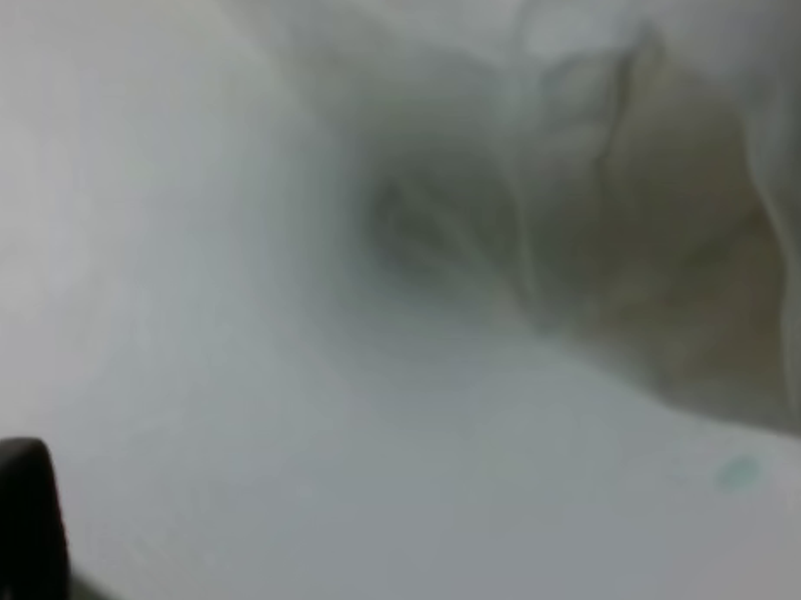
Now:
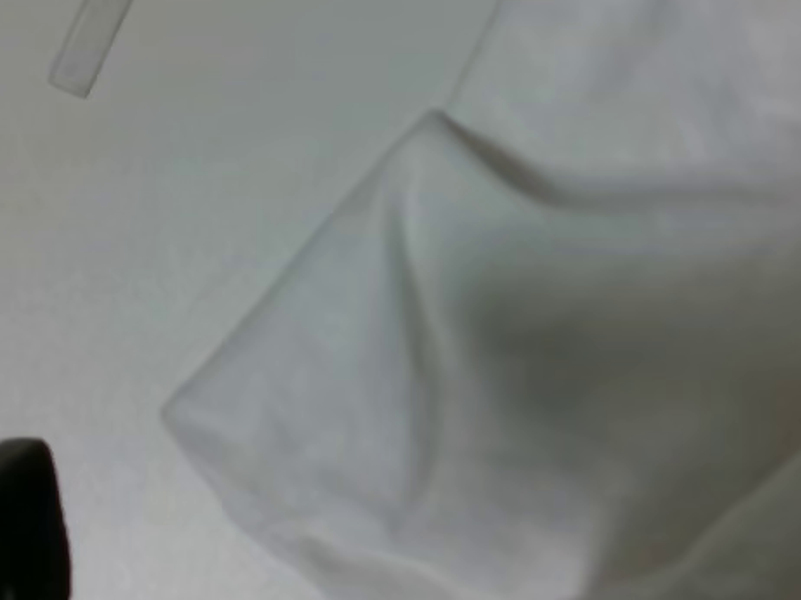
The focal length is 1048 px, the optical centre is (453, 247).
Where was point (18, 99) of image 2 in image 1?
out of view
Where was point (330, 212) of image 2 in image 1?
out of view
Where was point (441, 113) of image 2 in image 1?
out of view
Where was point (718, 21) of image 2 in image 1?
out of view
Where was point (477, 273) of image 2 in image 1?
out of view
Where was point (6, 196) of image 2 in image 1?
out of view
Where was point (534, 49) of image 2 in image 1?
out of view
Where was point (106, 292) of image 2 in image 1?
out of view
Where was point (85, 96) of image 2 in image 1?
out of view
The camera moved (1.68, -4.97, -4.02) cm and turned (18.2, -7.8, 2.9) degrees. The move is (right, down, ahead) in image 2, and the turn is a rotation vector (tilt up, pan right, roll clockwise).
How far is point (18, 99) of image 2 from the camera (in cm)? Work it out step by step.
Match in image 1: out of view, so can't triangulate
Depth by eye ~ 24.0 cm
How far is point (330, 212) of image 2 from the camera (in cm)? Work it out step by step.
Match in image 1: out of view, so can't triangulate
Depth by eye ~ 23.4 cm
